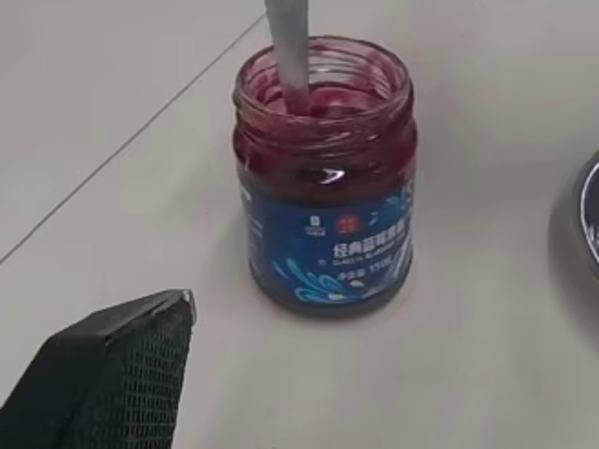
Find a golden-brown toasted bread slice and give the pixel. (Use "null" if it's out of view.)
null
Where in the image can you see the blue label? (Use "null" if it's out of view.)
(328, 244)
